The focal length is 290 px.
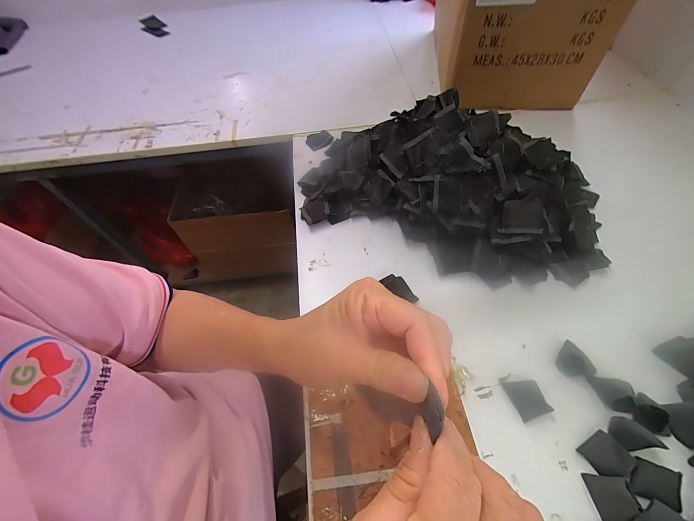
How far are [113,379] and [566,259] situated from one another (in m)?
0.547

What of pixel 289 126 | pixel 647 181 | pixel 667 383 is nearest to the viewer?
pixel 667 383

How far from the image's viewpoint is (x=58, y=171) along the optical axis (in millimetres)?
712

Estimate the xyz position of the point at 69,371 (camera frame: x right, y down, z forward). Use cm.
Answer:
(-17.3, 6.9, 18.3)

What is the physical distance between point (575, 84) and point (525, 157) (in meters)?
0.350

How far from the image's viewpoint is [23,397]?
0.527ft

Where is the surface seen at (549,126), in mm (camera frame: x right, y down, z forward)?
(436, -287, 632)

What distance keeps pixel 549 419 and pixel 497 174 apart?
31.5cm

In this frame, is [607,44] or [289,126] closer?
[607,44]

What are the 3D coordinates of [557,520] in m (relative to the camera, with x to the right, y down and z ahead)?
(0.208, 0.257, 0.290)

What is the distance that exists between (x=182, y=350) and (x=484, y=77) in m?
0.741

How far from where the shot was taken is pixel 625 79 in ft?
2.351

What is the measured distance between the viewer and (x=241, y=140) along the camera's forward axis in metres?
0.681

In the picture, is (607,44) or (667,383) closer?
(667,383)

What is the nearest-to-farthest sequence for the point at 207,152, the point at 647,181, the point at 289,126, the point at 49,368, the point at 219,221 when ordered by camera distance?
1. the point at 49,368
2. the point at 647,181
3. the point at 207,152
4. the point at 289,126
5. the point at 219,221

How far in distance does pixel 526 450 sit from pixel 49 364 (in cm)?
42.9

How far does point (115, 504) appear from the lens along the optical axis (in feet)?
0.610

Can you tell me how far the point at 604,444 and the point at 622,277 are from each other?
251mm

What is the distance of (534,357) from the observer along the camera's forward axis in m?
0.374

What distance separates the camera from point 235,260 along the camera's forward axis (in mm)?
1114

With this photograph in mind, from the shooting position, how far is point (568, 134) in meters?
0.594

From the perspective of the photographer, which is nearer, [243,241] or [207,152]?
[207,152]

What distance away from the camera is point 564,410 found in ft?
1.102
